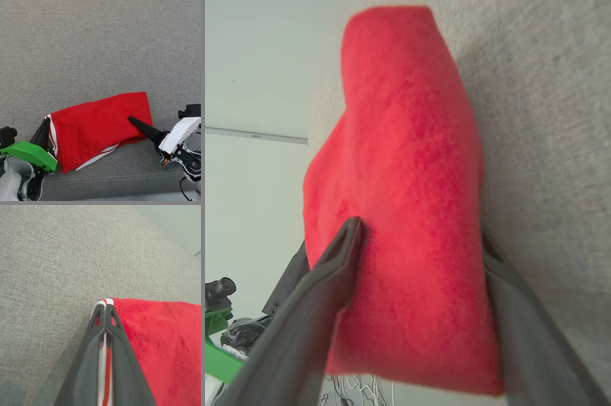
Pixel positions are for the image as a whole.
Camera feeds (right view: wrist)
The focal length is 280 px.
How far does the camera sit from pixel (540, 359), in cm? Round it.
6 centimeters

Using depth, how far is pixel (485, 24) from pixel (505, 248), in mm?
76 millimeters

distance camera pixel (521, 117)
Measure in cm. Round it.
8 centimeters

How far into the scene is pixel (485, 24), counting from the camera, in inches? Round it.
4 inches

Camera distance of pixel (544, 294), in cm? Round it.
9 centimeters

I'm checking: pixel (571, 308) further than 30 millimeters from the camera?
Yes

